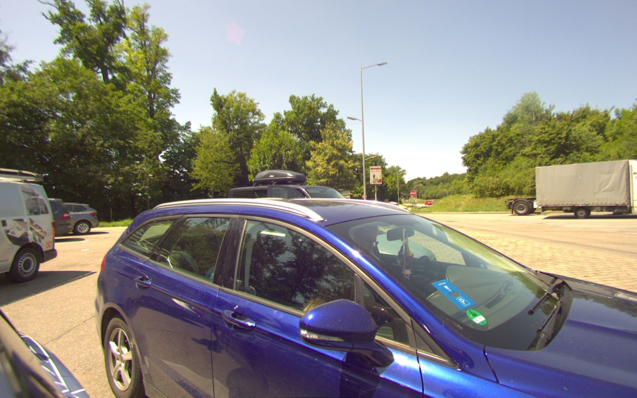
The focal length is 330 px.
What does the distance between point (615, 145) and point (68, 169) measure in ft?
165

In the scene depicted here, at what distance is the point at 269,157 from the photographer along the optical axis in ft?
112

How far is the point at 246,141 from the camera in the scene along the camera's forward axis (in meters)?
50.0

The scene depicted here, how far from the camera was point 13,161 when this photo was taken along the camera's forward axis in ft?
68.4

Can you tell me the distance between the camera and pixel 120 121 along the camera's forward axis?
1129 inches

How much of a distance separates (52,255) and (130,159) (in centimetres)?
2208

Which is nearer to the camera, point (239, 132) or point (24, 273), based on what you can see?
point (24, 273)

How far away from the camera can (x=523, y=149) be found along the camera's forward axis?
152 ft

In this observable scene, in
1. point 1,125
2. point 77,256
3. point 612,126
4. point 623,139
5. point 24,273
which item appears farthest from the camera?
point 612,126

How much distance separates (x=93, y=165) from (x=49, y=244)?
23.8 metres

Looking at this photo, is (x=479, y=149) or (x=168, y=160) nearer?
(x=168, y=160)

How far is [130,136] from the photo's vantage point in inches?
1096

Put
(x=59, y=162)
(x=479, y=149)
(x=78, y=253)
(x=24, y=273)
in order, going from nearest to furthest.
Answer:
(x=24, y=273), (x=78, y=253), (x=59, y=162), (x=479, y=149)

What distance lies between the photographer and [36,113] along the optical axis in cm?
2524

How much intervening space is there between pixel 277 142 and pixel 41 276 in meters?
29.8

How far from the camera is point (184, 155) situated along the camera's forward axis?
4029 cm

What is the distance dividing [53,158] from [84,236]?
535 inches

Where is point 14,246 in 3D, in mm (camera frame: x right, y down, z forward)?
(-5461, 860, 6041)

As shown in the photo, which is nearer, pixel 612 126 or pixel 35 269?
pixel 35 269

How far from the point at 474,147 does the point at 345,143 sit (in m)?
31.3

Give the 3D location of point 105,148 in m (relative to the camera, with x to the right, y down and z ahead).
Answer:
(-15.75, -3.61, 25.09)

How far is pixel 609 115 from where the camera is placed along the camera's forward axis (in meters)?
38.5

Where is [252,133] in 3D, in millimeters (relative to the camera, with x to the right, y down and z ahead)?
(-9312, -9572, 50385)
